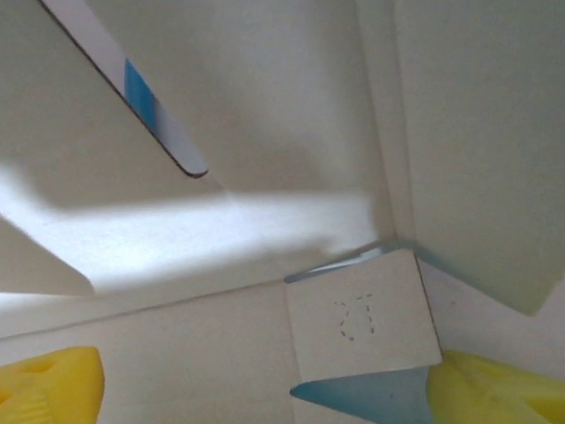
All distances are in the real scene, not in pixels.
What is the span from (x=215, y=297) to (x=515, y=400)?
7.4 centimetres

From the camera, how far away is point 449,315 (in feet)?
0.34

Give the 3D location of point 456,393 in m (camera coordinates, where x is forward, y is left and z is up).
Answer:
(0.083, -0.035, -0.037)

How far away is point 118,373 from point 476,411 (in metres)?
0.10

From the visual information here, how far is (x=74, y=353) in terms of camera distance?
3.24 inches

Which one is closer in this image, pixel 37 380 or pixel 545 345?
pixel 37 380

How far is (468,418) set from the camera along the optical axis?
7.9 centimetres

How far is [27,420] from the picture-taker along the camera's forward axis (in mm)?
64

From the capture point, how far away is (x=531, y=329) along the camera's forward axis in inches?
4.00

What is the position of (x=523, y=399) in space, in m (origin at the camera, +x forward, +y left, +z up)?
(0.071, -0.041, -0.032)

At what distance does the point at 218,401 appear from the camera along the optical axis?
11.3cm

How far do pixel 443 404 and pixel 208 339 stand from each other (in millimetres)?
62

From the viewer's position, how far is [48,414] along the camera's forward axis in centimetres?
7.0

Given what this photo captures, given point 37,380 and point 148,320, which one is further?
point 148,320

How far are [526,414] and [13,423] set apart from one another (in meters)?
0.08

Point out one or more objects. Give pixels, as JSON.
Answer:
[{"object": "paper box", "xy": [242, 234]}]

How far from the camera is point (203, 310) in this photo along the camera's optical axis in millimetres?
116

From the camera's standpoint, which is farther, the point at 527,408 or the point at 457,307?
the point at 457,307
